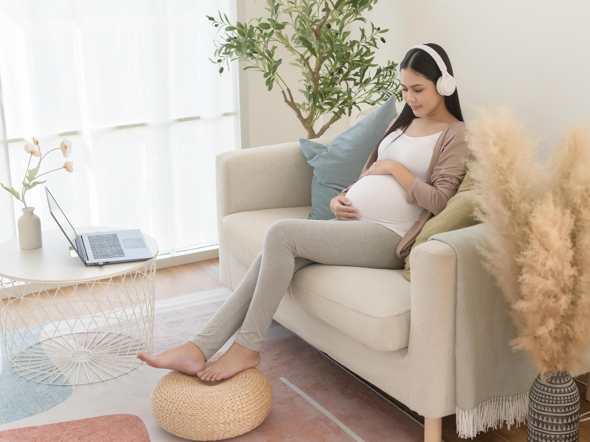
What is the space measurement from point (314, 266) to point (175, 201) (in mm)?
1571

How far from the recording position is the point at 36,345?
2.81 metres

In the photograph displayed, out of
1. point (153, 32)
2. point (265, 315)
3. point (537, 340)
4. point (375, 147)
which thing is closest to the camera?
point (537, 340)

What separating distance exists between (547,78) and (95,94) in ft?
6.79

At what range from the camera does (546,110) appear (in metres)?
2.56

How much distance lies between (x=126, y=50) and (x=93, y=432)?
1.91 meters

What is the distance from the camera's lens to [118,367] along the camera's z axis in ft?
8.61

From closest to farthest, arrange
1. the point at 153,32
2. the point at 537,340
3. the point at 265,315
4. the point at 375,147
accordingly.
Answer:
the point at 537,340 → the point at 265,315 → the point at 375,147 → the point at 153,32

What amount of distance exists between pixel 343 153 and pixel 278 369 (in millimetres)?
896

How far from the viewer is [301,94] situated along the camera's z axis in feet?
12.7

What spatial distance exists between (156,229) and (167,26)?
1.04 m

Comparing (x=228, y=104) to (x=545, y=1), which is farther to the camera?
(x=228, y=104)

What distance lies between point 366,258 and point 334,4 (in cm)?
150

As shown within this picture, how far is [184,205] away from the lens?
12.2 feet

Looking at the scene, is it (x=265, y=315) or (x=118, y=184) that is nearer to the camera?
(x=265, y=315)

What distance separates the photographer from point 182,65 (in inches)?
139

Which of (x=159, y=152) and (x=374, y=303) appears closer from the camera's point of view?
(x=374, y=303)

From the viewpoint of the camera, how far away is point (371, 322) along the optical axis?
1.99 metres

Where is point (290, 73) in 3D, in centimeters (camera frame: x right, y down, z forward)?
(-2, -82, 382)

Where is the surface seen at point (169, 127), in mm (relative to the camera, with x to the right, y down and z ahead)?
(-646, -484, 3576)

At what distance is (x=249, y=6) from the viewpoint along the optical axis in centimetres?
363

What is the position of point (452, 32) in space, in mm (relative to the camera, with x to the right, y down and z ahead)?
(687, -827, 2985)

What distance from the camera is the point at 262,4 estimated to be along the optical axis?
3641 millimetres
